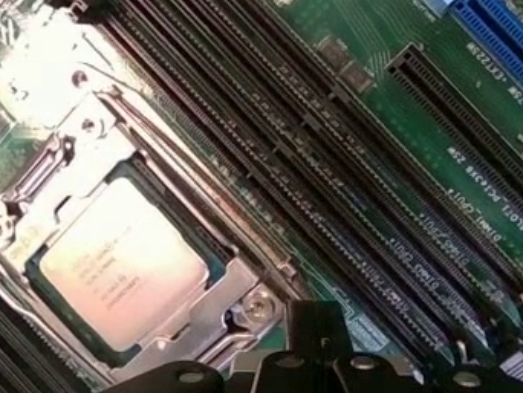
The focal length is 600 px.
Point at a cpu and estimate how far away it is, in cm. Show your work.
Location: (123, 256)
Edge pixels: (76, 221), (170, 315)
Size in the image = sqrt((170 - 76)**2 + (315 - 221)**2) = 133 px
True size ~ 3.8 cm
Depth = focal length * true size / size in the image = 600 * 3.8 / 133 = 17.1 cm
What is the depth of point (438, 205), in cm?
15.2
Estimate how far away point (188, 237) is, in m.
0.168
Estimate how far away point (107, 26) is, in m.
0.163
